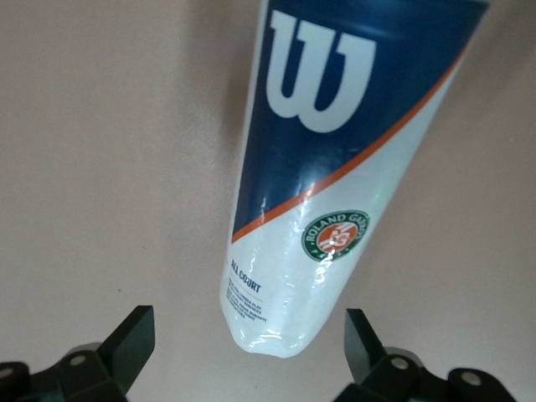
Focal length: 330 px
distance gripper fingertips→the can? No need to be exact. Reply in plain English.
10cm from the fingertips.
